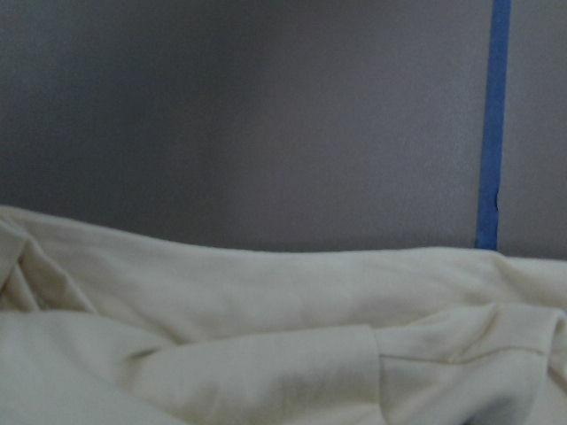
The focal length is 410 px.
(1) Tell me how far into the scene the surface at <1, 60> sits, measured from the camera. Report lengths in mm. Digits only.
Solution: 208
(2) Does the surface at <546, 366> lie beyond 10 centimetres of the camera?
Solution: yes
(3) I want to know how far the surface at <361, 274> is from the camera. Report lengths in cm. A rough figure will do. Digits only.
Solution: 17
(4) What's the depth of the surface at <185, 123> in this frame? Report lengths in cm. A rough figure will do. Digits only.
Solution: 20
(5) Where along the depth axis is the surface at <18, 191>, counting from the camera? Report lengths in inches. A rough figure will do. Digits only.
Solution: 7
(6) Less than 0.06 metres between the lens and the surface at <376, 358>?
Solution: no
